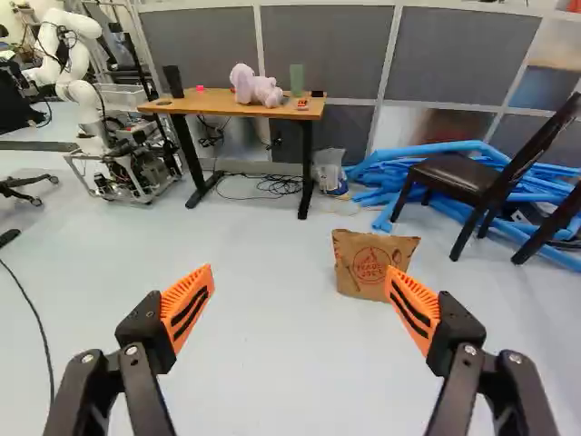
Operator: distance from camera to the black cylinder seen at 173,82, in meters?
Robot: 1.31 meters
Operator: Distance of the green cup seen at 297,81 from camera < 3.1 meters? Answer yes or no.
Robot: yes
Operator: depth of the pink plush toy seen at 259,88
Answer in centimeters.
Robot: 118 centimeters
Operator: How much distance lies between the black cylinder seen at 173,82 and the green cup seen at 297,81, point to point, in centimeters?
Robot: 76 centimeters
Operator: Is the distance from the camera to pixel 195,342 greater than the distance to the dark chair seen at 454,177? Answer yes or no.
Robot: no
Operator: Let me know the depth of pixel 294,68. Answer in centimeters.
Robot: 127 centimeters
